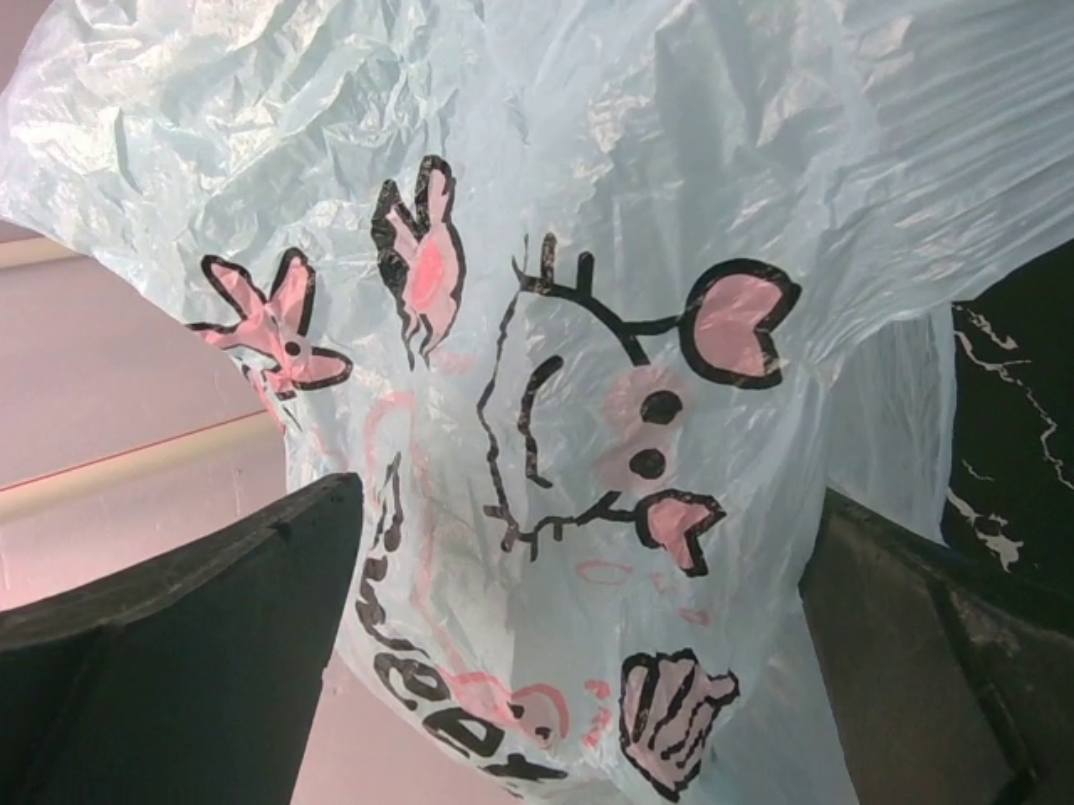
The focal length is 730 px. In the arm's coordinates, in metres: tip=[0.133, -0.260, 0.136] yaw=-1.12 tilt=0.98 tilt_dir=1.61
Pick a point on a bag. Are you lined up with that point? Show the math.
Bag: at (568, 238)
Going straight down, the gripper lands at: (571, 495)
Gap right in the image ~ 0.010 m
Gap up in the image ~ 0.057 m
Image right, in the arm's axes = (cos(yaw), sin(yaw)) = (cos(-1.12), sin(-1.12)) = (0.436, -0.900)
Image up, in the arm's axes = (-sin(yaw), cos(yaw)) = (0.900, 0.436)
Move = gap right * image right + gap up * image up = 0.010 * (0.436, -0.900) + 0.057 * (0.900, 0.436) = (0.056, 0.016) m
New position = tip + move = (0.133, -0.260) + (0.056, 0.016) = (0.189, -0.244) m
Length of the move = sqrt(0.056**2 + 0.016**2) = 0.058 m
Lined up (within 0.02 m)? 0.058 >= 0.02, so no
